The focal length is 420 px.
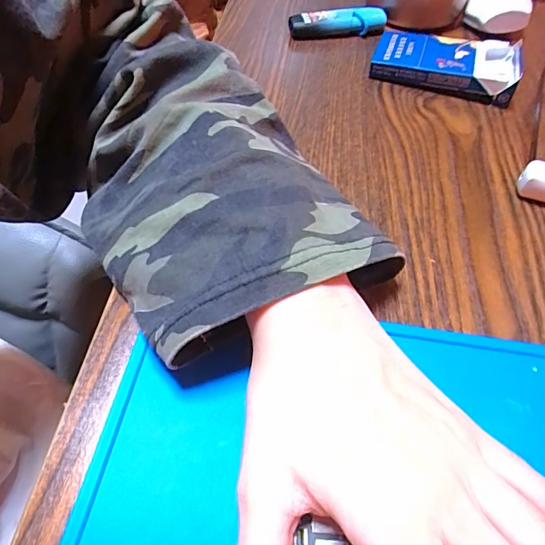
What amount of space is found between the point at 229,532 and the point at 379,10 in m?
0.395

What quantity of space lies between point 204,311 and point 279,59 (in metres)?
0.259

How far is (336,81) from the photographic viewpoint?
0.324 meters

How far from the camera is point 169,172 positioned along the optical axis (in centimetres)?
19.6

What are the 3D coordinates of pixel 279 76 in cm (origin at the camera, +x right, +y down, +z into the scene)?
(0.5, -15.1, 32.0)

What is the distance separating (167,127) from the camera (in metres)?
0.202

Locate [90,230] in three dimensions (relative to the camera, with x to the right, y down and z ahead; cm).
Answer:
(-9.2, -2.1, 21.3)

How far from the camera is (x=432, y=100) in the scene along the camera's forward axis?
31.2cm

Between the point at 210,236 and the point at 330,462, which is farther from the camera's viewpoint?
the point at 210,236

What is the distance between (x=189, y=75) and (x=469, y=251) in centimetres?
17.8

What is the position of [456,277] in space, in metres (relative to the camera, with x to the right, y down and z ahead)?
(0.097, 0.003, 0.219)

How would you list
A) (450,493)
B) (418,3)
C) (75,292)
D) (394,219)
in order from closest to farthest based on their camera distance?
(450,493) < (394,219) < (418,3) < (75,292)

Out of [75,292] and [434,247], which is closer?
[434,247]

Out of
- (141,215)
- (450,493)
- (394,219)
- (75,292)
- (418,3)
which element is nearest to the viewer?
(450,493)

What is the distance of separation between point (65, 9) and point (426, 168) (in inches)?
8.53

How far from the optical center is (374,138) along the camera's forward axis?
0.933ft

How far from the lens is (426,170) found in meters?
0.266

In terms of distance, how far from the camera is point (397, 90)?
0.318 meters

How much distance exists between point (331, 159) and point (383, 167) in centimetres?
3.3

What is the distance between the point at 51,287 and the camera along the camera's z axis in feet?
1.338

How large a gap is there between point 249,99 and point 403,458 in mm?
194

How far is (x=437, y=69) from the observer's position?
30.9cm

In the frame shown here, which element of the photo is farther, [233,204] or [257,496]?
[233,204]
